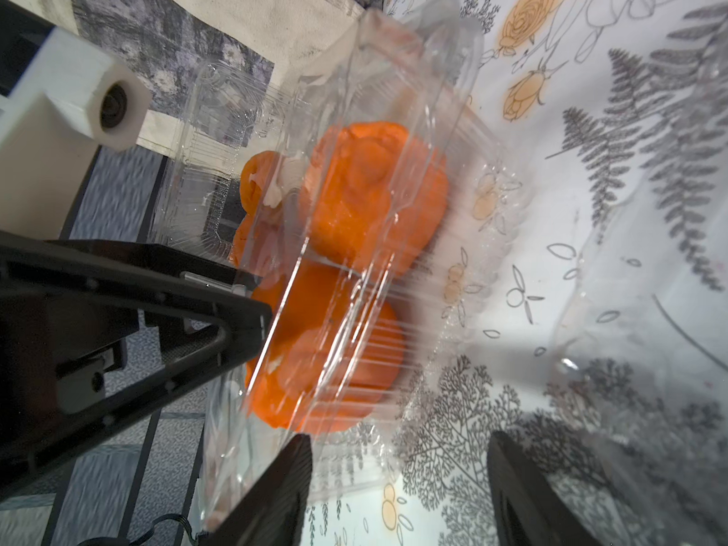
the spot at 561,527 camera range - 0.056 m.
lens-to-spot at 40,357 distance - 0.091 m.
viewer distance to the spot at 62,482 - 0.516 m.
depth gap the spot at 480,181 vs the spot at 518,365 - 0.036 m.
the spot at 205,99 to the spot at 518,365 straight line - 0.445 m.
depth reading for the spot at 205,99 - 0.395 m.
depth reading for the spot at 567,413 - 0.082 m.
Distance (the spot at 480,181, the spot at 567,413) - 0.092 m.
